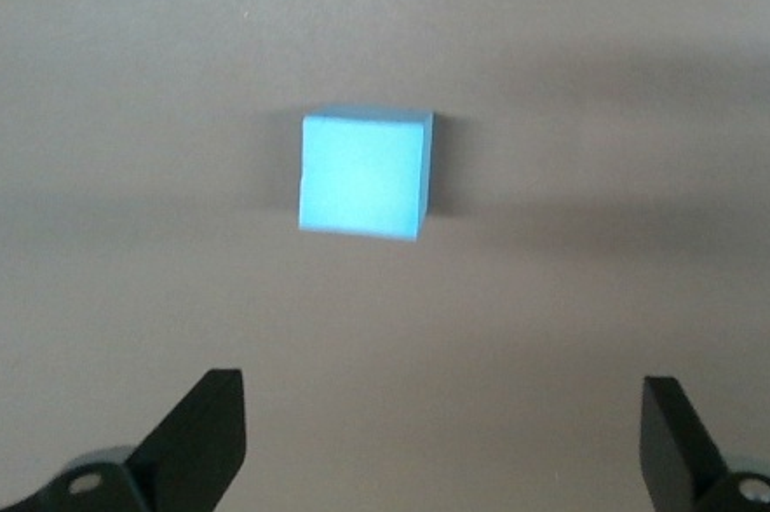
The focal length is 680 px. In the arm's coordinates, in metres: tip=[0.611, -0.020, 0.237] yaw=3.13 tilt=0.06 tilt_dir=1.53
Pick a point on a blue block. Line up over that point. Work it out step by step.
Blue block: at (366, 155)
Going straight down, the gripper lands at: (469, 205)
Error right in the picture ~ -0.048 m
Error up in the picture ~ 0.039 m
Picture right, in the arm's axes = (cos(yaw), sin(yaw)) = (cos(3.13), sin(3.13)) = (-1.000, 0.012)
Picture up, in the arm's axes = (-sin(yaw), cos(yaw)) = (-0.012, -1.000)
Move = error right * picture right + error up * picture up = -0.048 * (-1.000, 0.012) + 0.039 * (-0.012, -1.000) = (0.048, -0.040) m
Target = tip + move = (0.611, -0.020) + (0.048, -0.040) = (0.659, -0.060) m
Distance to move = sqrt(0.048**2 + (-0.040)**2) = 0.062 m
Lined up before moving (within 0.02 m)? 0.062 >= 0.02, so no
